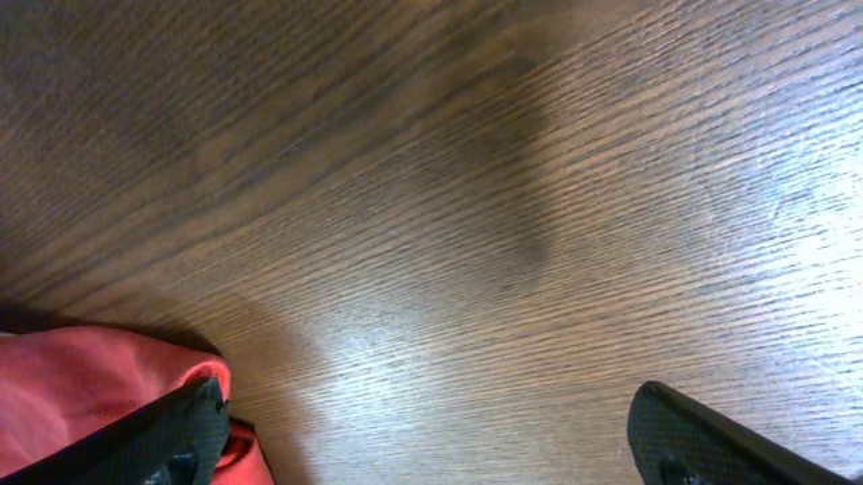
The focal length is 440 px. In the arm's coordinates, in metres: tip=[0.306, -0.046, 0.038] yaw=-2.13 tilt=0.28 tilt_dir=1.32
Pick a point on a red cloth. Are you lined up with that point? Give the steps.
Red cloth: pixel (82, 372)
Where the gripper would land: (471, 278)
Offset right in the image ~ -0.169 m
Offset up in the image ~ -0.071 m
Image right, in the arm's axes = (cos(yaw), sin(yaw)) = (cos(-2.13), sin(-2.13)) = (-0.531, -0.848)
Image up, in the arm's axes = (-sin(yaw), cos(yaw)) = (0.848, -0.531)
Move = offset right * image right + offset up * image up = -0.169 * (-0.531, -0.848) + (-0.071) * (0.848, -0.531) = (0.030, 0.181) m
New position = tip + move = (0.306, -0.046) + (0.030, 0.181) = (0.336, 0.135) m
Distance to move = sqrt(0.030**2 + 0.181**2) = 0.183 m
Lined up (within 0.02 m)? 0.183 >= 0.02, so no
